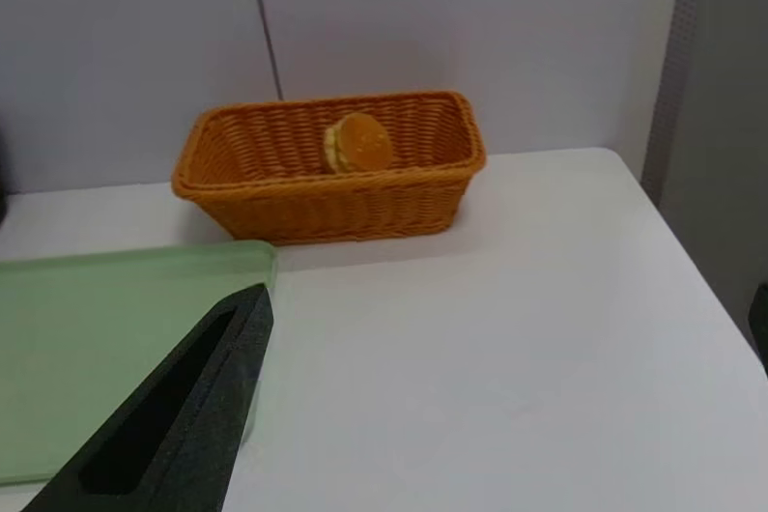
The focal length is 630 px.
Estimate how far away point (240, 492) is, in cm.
42.6
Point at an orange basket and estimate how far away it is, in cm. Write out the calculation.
Pixel: (314, 194)
Edges: (172, 181), (485, 159)
Apparent size = √((485 − 172)² + (181 − 159)²) = 314 px
Actual size ≈ 28.7 cm
Depth = focal length × actual size / apparent size = 630 × 28.7 / 314 = 57.6 cm
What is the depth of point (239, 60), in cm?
66.7
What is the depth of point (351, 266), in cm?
61.4
